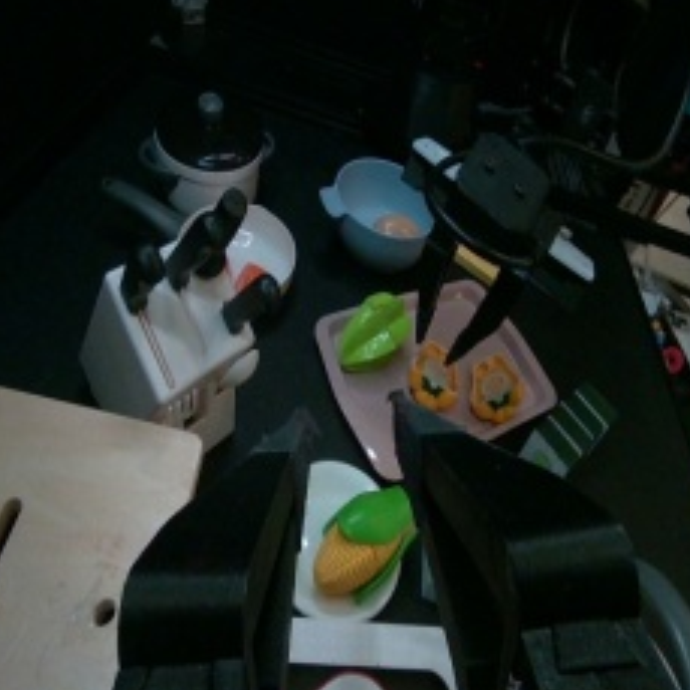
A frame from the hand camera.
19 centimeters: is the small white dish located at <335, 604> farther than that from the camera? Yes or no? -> Yes.
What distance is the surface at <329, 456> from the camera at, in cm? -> 38.1 centimeters or so.
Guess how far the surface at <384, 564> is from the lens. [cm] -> Roughly 30.9 centimeters.
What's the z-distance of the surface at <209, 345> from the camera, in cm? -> About 27.6 centimeters.
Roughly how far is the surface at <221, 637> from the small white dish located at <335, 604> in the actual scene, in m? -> Around 0.255 meters.
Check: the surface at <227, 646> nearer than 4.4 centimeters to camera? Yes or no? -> No.
